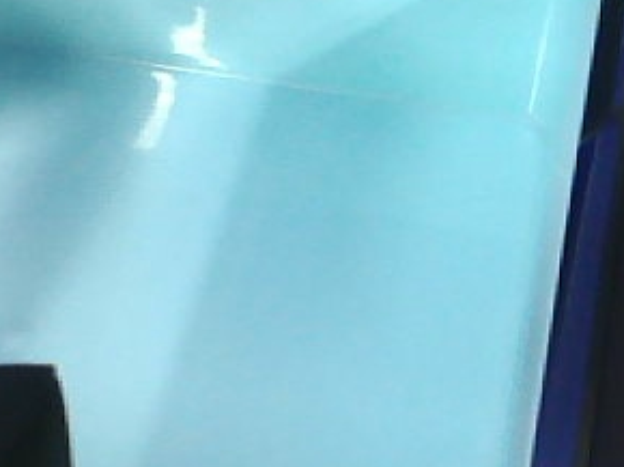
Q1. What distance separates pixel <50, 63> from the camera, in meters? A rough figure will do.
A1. 0.41 m

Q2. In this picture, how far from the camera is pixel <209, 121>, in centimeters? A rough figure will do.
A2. 39 cm

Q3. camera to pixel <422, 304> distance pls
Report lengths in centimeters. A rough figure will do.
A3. 34 cm

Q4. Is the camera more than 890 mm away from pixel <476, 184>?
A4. no

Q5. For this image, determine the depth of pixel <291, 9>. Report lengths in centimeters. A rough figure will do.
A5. 36 cm

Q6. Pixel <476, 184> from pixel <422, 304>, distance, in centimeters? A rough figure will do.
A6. 5 cm

